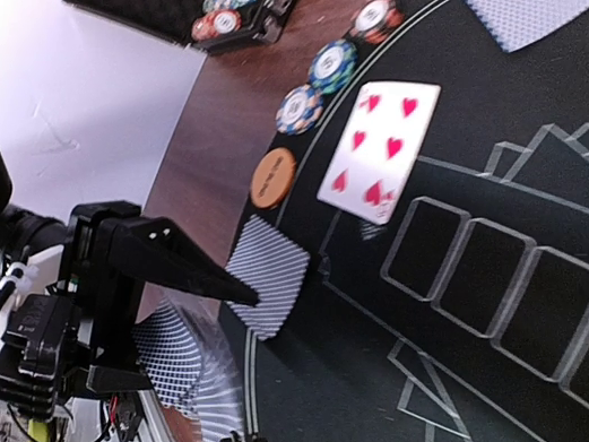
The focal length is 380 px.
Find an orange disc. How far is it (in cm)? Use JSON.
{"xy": [271, 183], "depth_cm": 28.9}
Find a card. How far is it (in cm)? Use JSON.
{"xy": [372, 163], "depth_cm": 21.2}
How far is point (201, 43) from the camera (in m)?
0.464
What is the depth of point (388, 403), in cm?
16.5
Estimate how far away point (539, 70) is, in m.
0.128
